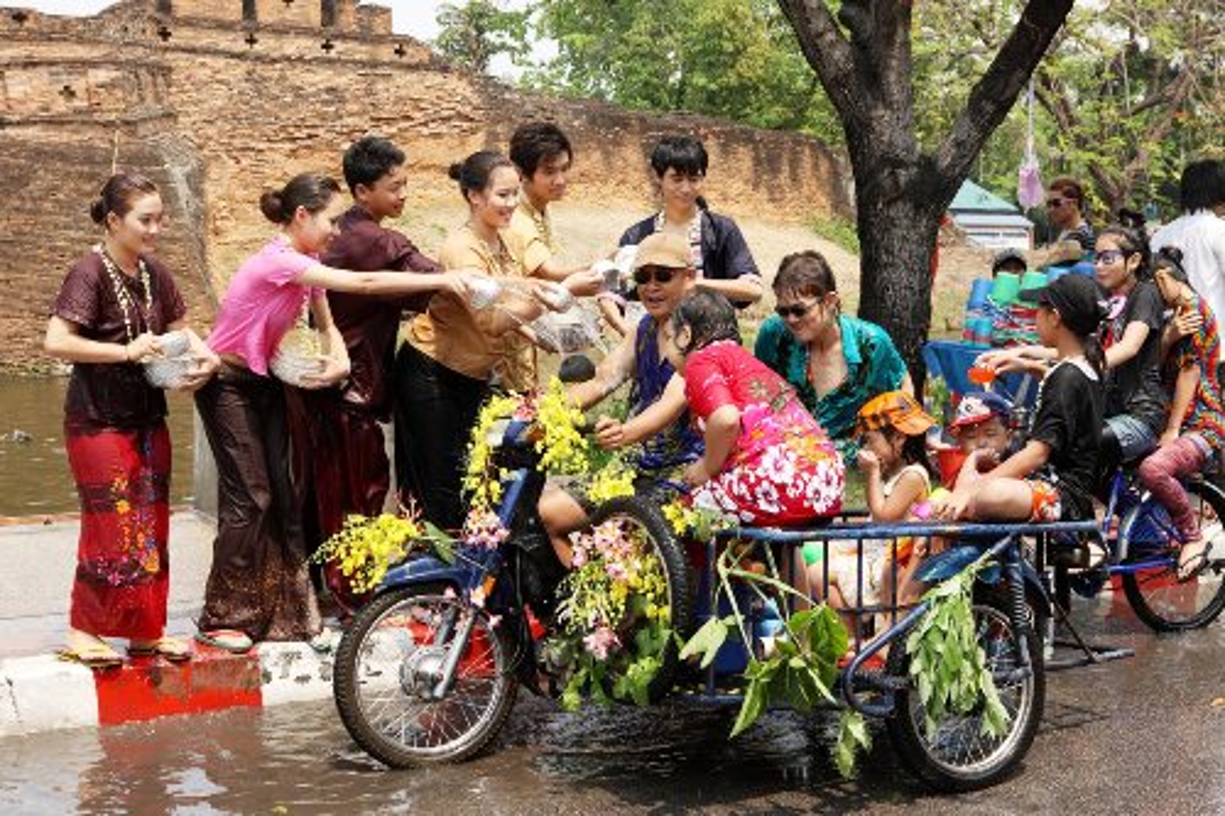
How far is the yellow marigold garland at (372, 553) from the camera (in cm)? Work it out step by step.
Endpoints: (413, 516), (347, 584)
Real size ~ 31.9 cm
Apparent size = sqrt((413 - 347)**2 + (584 - 516)**2) = 95 px
Focal length ~ 1750 px
Distance from the camera = focal length * real size / apparent size = 1750 * 31.9 / 95 = 587.6 cm
